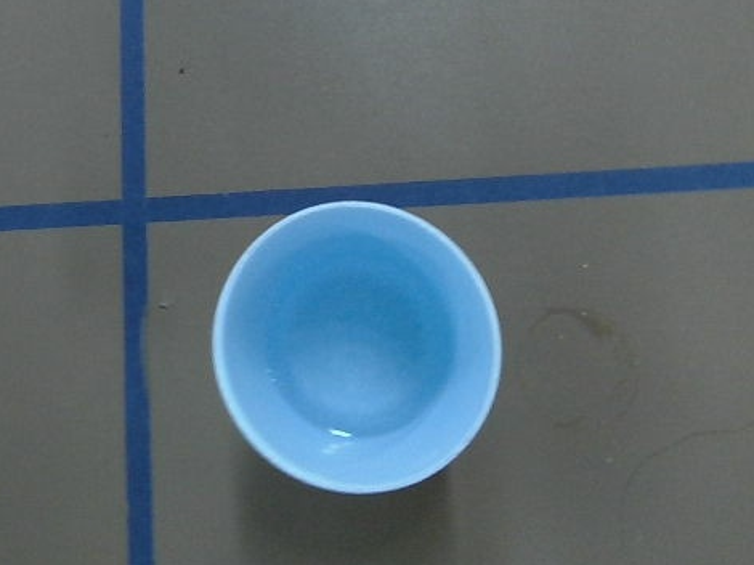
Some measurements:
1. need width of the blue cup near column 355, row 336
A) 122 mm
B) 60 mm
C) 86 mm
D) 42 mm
C
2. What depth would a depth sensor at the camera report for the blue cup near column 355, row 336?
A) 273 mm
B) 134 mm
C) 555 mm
A
